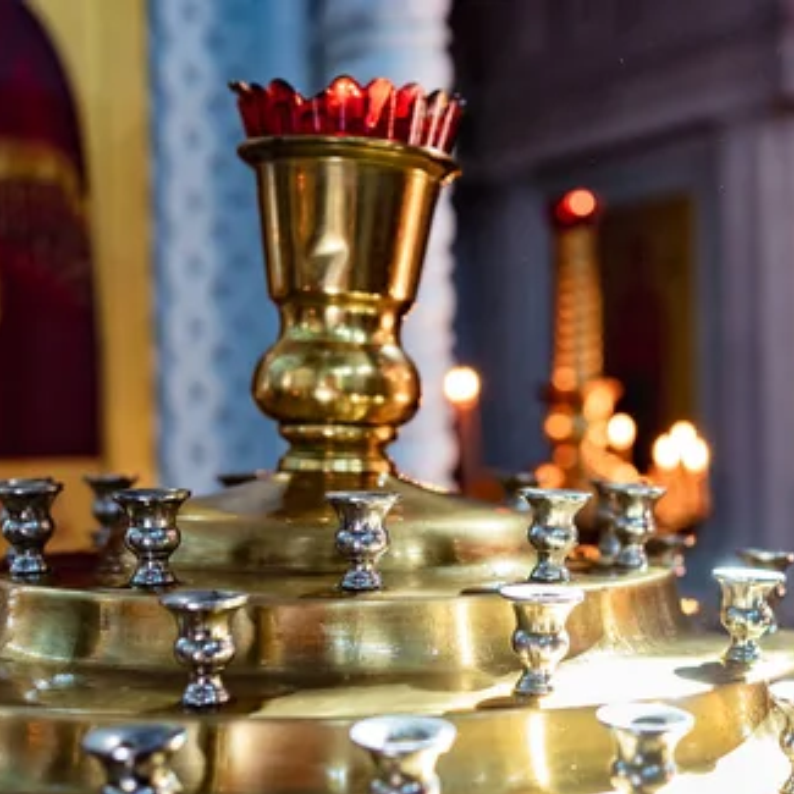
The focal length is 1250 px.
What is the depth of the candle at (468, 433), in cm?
368.9
